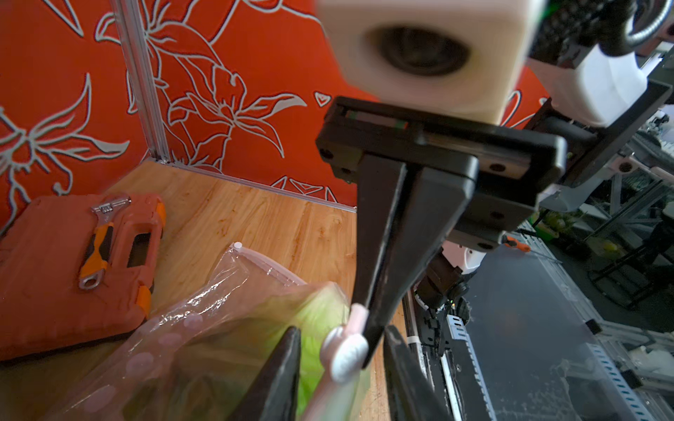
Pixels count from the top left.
(1) Gripper needs to go left or right to reach the orange tool case near 108,310?
(A) left (B) right
Solution: (A)
(2) If we only count the gripper's forward direction, how far is the orange tool case near 108,310 from the fingertips?
(A) 16.8 centimeters (B) 44.9 centimeters (C) 73.3 centimeters (D) 27.5 centimeters
Solution: (A)
